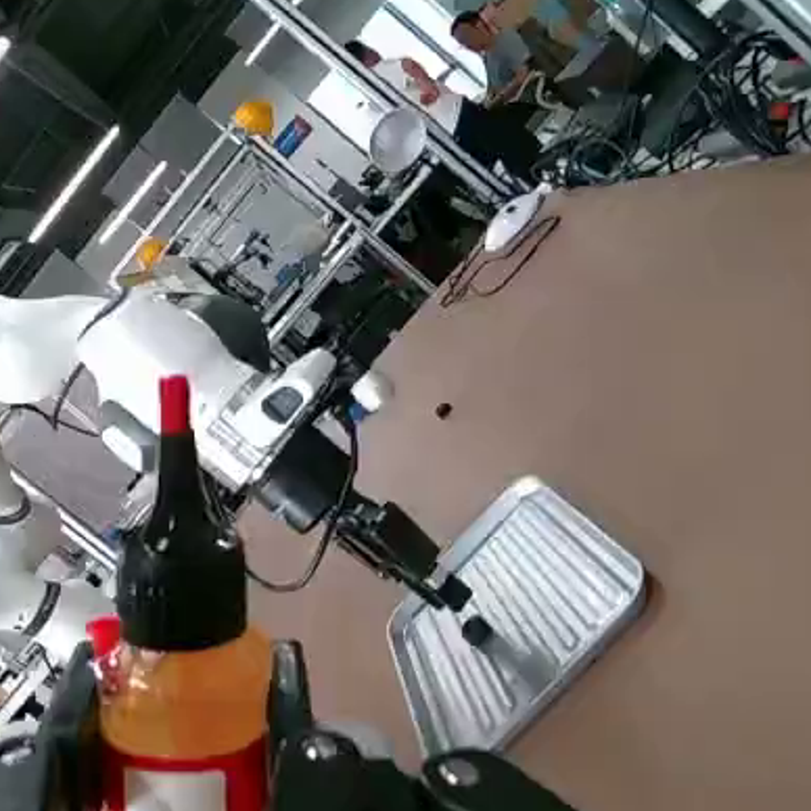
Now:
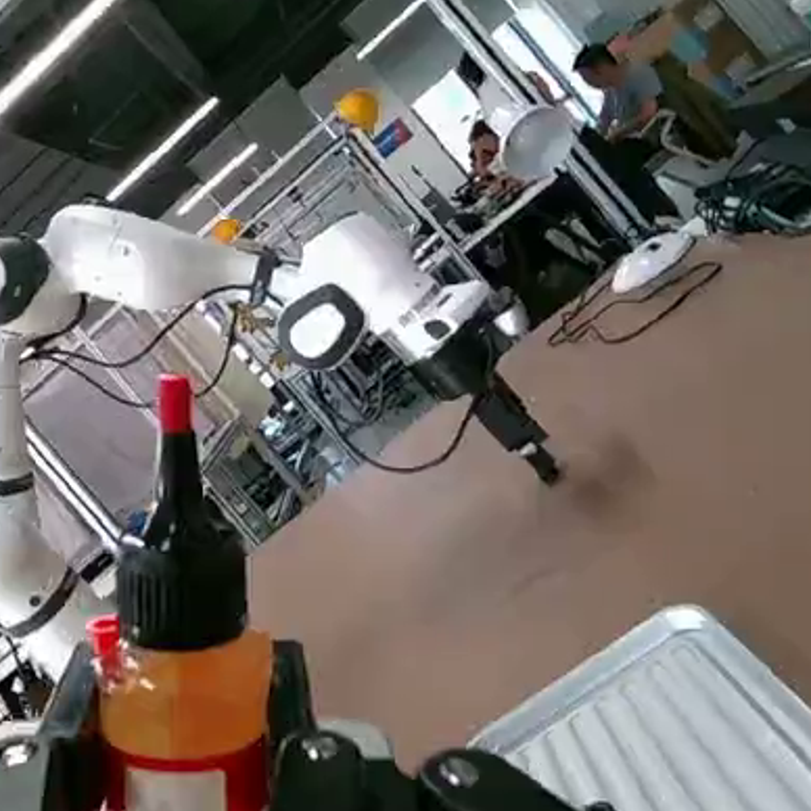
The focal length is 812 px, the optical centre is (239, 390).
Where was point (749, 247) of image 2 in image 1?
[578, 199]
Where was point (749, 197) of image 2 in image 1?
[572, 157]
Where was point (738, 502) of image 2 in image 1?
[565, 402]
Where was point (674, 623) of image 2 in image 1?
[521, 496]
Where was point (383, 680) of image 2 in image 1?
[337, 599]
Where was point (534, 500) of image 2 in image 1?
[435, 436]
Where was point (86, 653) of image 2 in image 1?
on the gripper
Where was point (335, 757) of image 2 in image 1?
on the gripper
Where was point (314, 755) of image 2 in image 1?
on the gripper
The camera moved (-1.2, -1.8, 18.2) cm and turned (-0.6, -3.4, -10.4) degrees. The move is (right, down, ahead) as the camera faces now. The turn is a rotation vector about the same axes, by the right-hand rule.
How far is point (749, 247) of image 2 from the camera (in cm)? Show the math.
Match in image 1: (578, 199)
Lens distortion: small
With the camera's turn undone = (578, 199) rotated by (0.6, 3.4, 10.4) degrees = (668, 255)
Disparity in x = 668 - 749 = -81 px
Pixels from centre = 668 - 239 = 429 px
Depth = (focal length * move right - pixels from centre * move ahead) / disparity = (812 * (-1.2) - 429 * 18.2) / (-81) = (-974.4 - 7807.8) / (-81) = -8782.2 / (-81) = 108.4 cm
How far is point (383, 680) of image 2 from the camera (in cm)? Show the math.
Match in image 1: (337, 599)
Lens distortion: small
With the camera's turn undone = (337, 599) rotated by (0.6, 3.4, 10.4) degrees = (347, 610)
Disparity in y = 610 - 680 = -70 px
Pixels from centre = 610 - 390 = 220 px
Depth = (focal length * move down - pixels from centre * move ahead) / disparity = (812 * (-1.8) - 220 * 18.2) / (-70) = (-1461.6 - 4004) / (-70) = -5465.6 / (-70) = 78.1 cm
